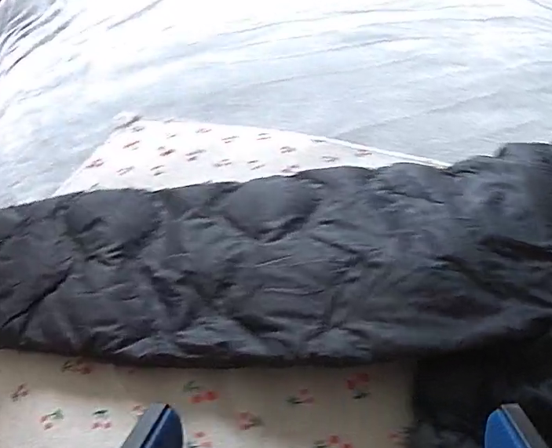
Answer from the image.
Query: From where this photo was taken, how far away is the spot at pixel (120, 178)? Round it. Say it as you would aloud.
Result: thirty-seven centimetres
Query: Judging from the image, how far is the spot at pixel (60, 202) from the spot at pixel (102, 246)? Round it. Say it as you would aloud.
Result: seven centimetres
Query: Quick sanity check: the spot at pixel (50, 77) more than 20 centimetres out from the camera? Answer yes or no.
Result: yes
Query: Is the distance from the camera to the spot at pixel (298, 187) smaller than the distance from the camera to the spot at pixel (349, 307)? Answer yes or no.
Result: no
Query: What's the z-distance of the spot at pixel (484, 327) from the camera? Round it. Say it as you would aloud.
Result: twenty-two centimetres
